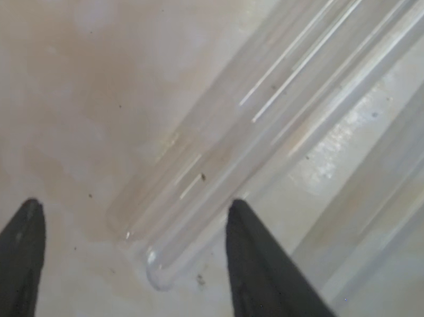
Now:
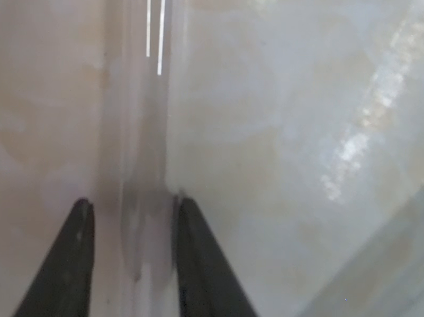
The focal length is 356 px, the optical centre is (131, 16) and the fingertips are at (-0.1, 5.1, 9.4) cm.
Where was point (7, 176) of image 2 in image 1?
[49, 4]
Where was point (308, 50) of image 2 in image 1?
out of view
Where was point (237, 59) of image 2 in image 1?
out of view
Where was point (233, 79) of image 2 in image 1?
out of view
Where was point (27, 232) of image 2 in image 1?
[60, 51]
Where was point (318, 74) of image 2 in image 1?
out of view
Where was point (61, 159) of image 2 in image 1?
out of view
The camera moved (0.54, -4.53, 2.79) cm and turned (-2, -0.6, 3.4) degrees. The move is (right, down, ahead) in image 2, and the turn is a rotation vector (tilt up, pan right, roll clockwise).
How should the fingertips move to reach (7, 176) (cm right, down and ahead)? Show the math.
Same point in image 1: (49, 4)
Lens distortion: small
With the camera's turn undone = (49, 4) rotated by (2, 0.6, -3.4) degrees = (52, -4)
Disparity in y = -4 − 176 = -180 px
Pixels from centre = -4 − 16 = -20 px
Depth = (focal length × move down − pixels from centre × move ahead) ÷ disparity = (356 × (-4.53) − (-20) × 2.79) ÷ (-180) = (-1612.68 − (-55.8)) ÷ (-180) = -1556.88 ÷ (-180) = 8.6 cm
Right of the camera ≈ -3.0 cm
Down from the camera ≈ 3.6 cm
Offset = (right, down, depth) − fingertips = (-3.0, 3.6, 8.6) − (-0.1, 5.1, 9.4) = (-2.9, -1.5, -0.8) cm
Is that point where the fingertips would close? maybe
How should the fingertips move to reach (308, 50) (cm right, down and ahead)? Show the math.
Same point in image 1: out of view, so can't triangulate
Depth by eye ≈ 7.4 cm
Right of the camera = (x − centre x) × depth ÷ focal length = (308 − 131) × 7.4 ÷ 356 = 3.7 cm
Down from the camera = (y − centre y) × depth ÷ focal length = (50 − 16) × 7.4 ÷ 356 = 0.7 cm
Offset = (right, down, depth) − fingertips = (3.7, 0.7, 7.4) − (-0.1, 5.1, 9.4) = (3.8, -4.4, -2.0) cm
Is that point where the fingertips would close? no
